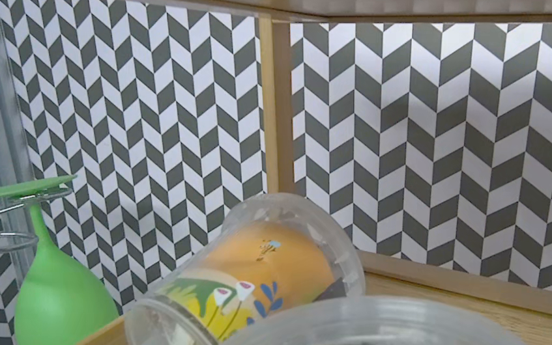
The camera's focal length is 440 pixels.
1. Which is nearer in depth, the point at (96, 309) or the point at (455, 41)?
point at (455, 41)
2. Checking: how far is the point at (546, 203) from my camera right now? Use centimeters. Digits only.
33.8
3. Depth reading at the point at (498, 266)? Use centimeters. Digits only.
37.0
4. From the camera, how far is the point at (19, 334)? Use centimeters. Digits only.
39.1
